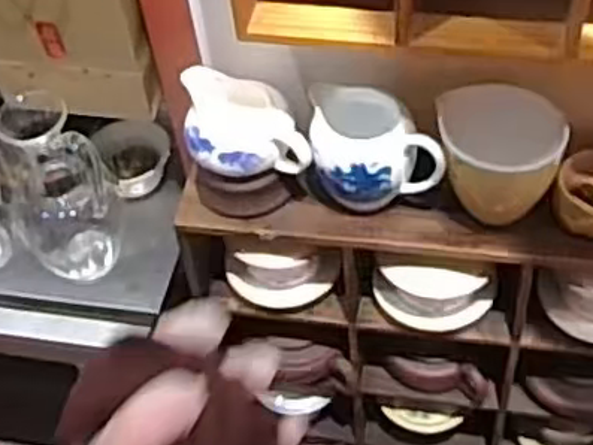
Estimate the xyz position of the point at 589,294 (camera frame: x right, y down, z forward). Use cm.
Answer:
(21.7, 5.4, 68.0)

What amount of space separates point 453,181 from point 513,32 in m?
0.12

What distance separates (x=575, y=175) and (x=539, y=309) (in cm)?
12.3

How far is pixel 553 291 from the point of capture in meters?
0.71

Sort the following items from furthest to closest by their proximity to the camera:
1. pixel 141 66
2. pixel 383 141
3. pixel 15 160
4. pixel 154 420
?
pixel 15 160 → pixel 141 66 → pixel 383 141 → pixel 154 420

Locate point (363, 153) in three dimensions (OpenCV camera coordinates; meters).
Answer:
(0.045, -0.046, 0.611)

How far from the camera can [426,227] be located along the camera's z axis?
65.2cm

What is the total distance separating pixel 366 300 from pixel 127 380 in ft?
1.32

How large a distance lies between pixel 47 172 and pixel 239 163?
21.6 cm

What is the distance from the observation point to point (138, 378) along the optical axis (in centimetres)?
35.5

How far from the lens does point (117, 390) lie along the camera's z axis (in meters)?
0.35

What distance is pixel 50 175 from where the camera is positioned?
0.78 metres

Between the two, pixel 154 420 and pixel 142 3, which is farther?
pixel 142 3

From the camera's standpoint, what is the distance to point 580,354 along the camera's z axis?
731 mm

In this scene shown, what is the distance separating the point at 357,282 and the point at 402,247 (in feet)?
0.23

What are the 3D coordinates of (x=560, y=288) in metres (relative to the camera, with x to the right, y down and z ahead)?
(0.205, 0.051, 0.709)

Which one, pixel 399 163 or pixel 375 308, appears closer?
pixel 399 163

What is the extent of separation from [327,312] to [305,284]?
0.03m

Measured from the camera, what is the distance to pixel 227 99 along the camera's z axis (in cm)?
64.4

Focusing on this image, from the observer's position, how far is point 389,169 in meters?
0.62

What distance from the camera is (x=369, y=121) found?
61.8cm

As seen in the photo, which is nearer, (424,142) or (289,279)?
(424,142)

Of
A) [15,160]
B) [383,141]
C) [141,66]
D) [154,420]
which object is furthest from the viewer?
[15,160]
